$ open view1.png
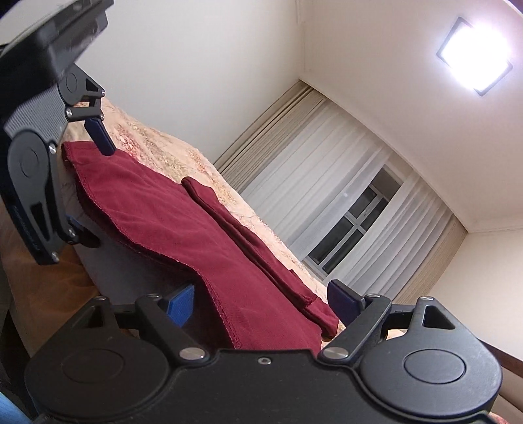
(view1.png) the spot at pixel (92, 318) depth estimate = 0.07 m
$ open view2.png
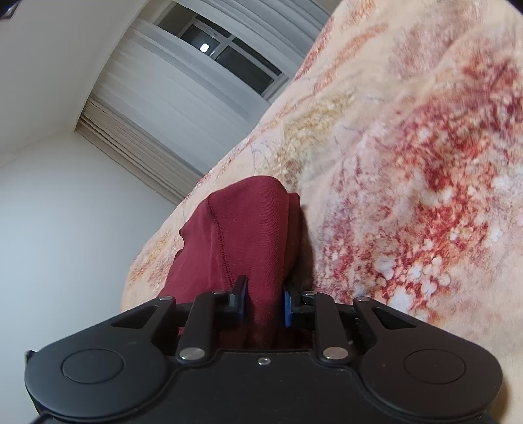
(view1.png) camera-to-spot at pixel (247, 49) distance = 1.87 m
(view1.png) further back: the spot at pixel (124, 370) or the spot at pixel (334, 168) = the spot at pixel (334, 168)
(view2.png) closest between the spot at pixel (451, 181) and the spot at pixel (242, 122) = the spot at pixel (451, 181)
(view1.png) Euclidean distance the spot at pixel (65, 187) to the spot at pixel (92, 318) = 0.21 m
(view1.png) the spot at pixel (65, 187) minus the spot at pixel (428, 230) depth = -2.53 m
